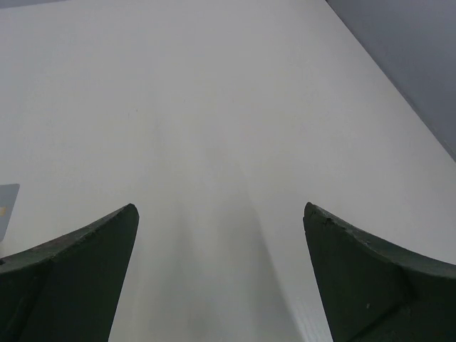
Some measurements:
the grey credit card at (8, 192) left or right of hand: left
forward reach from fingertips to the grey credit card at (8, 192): 6.4 centimetres
